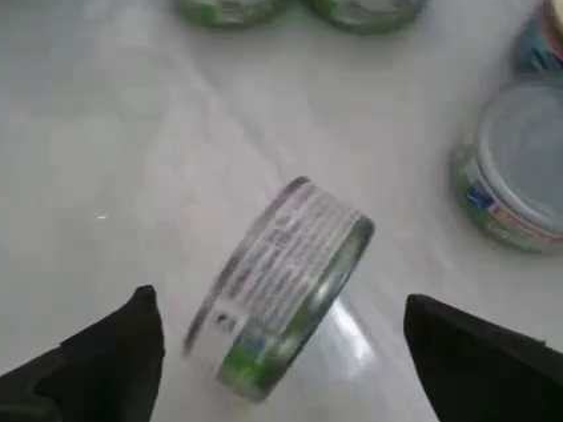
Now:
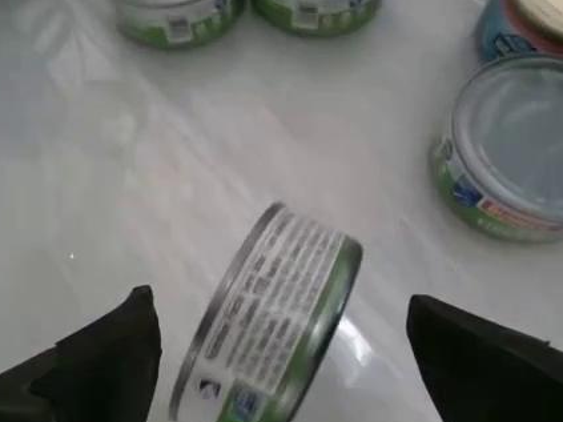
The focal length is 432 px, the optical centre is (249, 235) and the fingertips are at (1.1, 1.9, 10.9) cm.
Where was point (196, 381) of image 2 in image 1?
[214, 316]
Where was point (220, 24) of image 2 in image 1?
[268, 9]
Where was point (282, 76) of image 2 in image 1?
[320, 67]
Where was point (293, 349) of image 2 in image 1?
[299, 303]
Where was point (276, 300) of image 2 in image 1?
[294, 254]
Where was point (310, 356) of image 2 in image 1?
[313, 312]
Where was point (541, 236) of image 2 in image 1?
[547, 246]
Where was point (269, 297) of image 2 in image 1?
[288, 250]
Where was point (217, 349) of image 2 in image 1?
[238, 288]
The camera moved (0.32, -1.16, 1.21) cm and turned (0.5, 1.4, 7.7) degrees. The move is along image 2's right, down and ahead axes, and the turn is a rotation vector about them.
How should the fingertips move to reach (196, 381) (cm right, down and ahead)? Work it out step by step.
Same point in image 1: (214, 316)
Lens distortion: small
Without the rotation = (214, 316) rotated by (-0.5, -1.4, -7.7) degrees = (215, 325)
Shift in y = 325 - 381 = -56 px
Pixels from centre = 325 - 235 = 90 px
Depth = (focal length * move down - pixels from centre * move ahead) / shift = (432 * (-1.16) - 90 * 1.21) / (-56) = (-501.12 - 108.9) / (-56) = -610.02 / (-56) = 10.9 cm
Right of the camera = (x - centre x) * depth / focal length = (196 - 249) * 10.9 / 432 = -1.3 cm
Down from the camera = (y - centre y) * depth / focal length = (381 - 235) * 10.9 / 432 = 3.7 cm
Offset = (right, down, depth) - fingertips = (-1.3, 3.7, 10.9) - (1.1, 1.9, 10.9) = (-2.4, 1.8, 0.0) cm
Between the fingers? maybe
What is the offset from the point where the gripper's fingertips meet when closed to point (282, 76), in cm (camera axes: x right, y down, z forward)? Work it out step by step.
Same point in image 1: (320, 67)
Lens distortion: small, but the parallax is too slight for a reliable depth
Depth: about 24.7 cm
Right of the camera = (x - centre x) * depth / focal length = (282 - 249) * 24.7 / 432 = 1.9 cm
Down from the camera = (y - centre y) * depth / focal length = (76 - 235) * 24.7 / 432 = -9.1 cm
Offset = (right, down, depth) - fingertips = (1.9, -9.1, 24.7) - (1.1, 1.9, 10.9) = (0.8, -11.0, 13.8) cm
Between the fingers? no
